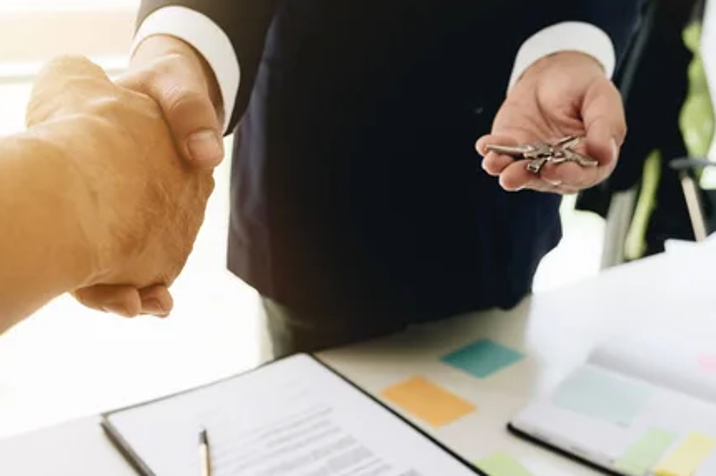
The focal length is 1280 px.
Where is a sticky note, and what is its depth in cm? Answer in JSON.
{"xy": [428, 401], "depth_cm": 99.1}
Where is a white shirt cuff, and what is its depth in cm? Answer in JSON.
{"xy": [202, 44], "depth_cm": 99.8}
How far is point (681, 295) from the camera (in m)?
1.204
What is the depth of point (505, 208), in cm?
114.2
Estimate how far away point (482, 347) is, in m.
1.079
